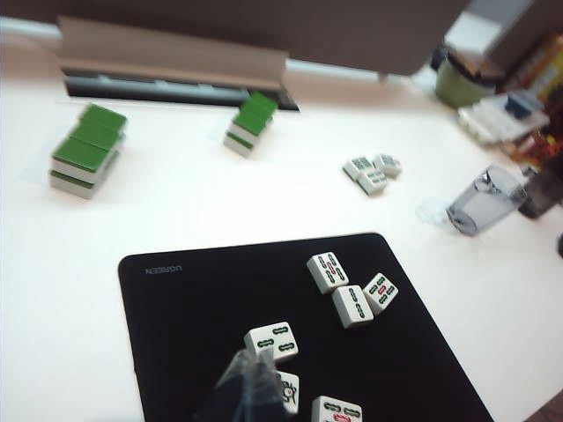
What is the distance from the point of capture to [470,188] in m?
0.635

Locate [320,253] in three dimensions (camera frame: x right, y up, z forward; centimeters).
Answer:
(5.0, -5.5, 51.3)

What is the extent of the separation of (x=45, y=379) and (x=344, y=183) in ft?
1.532

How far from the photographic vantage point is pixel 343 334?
44.6 centimetres

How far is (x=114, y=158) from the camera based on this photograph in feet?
1.533

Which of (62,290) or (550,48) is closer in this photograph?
(62,290)

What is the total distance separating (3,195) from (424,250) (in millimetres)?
540

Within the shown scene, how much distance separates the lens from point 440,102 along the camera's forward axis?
1.037 metres

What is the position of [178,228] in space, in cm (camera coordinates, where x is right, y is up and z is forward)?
(-11.6, -2.0, 45.4)

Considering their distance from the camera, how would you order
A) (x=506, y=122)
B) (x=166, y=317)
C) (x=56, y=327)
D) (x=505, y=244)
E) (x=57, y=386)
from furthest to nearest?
(x=506, y=122) → (x=505, y=244) → (x=166, y=317) → (x=56, y=327) → (x=57, y=386)

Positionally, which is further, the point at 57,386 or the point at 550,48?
the point at 550,48

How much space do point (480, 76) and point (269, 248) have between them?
761 mm

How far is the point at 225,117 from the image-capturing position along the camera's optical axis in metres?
0.627

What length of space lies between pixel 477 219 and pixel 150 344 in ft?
1.754

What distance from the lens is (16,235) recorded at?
0.376 meters

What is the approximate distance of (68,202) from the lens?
1.383 feet

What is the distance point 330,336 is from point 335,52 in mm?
602

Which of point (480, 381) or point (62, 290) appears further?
point (480, 381)

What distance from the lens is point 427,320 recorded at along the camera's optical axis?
512 mm

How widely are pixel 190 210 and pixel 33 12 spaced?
0.350 m

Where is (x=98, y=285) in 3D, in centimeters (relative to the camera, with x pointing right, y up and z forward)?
(-17.0, -7.0, 37.6)

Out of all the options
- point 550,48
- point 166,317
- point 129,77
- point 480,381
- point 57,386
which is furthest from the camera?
point 550,48

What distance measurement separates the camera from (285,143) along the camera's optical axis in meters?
0.646
